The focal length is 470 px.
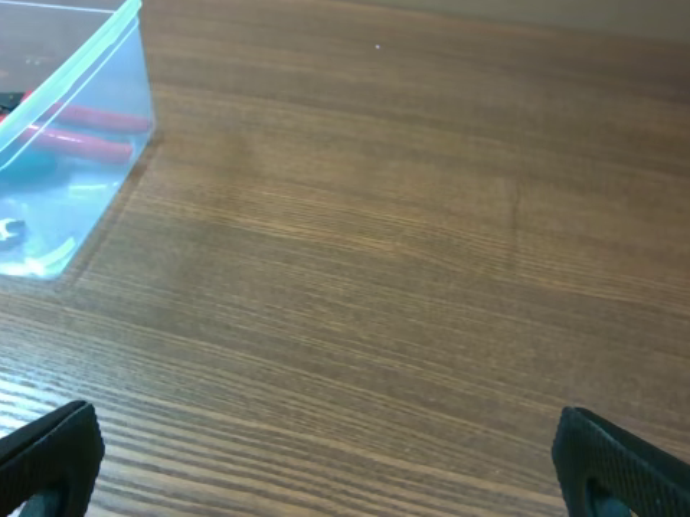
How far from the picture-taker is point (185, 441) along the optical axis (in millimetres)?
209

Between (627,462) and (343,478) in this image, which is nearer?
(627,462)

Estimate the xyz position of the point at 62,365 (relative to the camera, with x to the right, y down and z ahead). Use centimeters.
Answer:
(-14.2, 5.4, 22.9)

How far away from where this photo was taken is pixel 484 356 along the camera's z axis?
0.249m

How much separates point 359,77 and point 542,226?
223mm

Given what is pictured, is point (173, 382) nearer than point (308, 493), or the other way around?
point (308, 493)

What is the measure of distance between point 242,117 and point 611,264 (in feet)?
0.953

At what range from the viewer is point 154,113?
37.6 cm

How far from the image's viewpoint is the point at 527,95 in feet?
1.408

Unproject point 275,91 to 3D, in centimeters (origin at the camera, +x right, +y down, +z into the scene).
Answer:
(-6.1, -14.7, 40.9)

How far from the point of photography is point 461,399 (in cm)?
23.2

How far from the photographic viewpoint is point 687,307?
0.279 metres

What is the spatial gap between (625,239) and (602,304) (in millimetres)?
64

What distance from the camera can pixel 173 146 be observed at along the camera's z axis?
34.9cm

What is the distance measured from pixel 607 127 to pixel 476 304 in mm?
241

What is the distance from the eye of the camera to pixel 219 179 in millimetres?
328

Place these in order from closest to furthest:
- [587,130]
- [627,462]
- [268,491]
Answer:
[627,462], [268,491], [587,130]

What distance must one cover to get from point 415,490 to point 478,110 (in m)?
0.319

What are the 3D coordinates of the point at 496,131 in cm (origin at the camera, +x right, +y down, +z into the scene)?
(12.4, -10.4, 38.8)

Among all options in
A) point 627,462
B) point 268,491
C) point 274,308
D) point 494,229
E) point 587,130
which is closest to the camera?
point 627,462

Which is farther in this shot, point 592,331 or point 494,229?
point 494,229

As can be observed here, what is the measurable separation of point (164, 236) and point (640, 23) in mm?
548

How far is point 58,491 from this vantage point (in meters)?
0.080
